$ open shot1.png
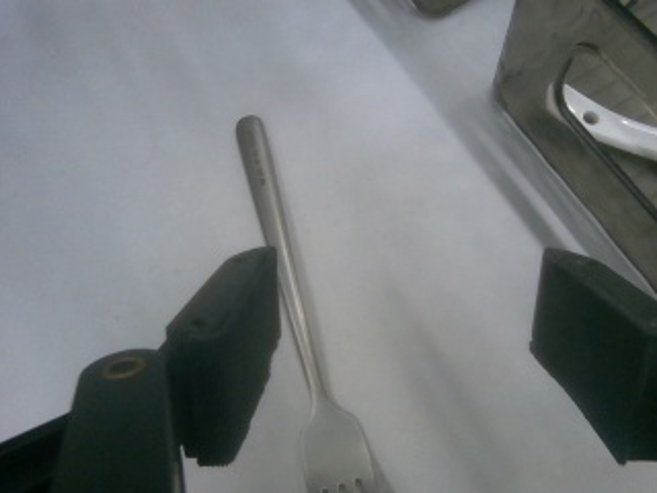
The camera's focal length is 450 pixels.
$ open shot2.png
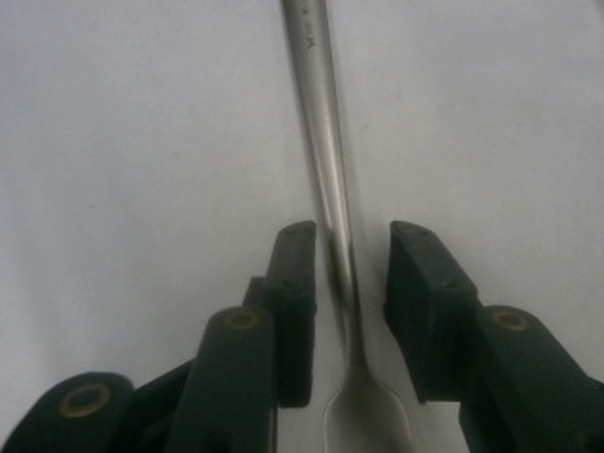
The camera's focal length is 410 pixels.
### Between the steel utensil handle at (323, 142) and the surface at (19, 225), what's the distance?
About 4 in.

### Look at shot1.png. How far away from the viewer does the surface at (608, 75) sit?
About 7 in from the camera.

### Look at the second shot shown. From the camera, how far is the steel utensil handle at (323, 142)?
Maybe 5 in.

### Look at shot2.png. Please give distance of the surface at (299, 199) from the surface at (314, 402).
Approximately 2 in.

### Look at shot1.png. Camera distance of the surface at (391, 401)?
About 6 in.

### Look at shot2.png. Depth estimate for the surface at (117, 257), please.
Depth: 5 in.

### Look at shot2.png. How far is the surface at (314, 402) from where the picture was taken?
4 in.

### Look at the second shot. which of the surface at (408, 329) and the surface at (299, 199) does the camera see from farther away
That would be the surface at (299, 199).

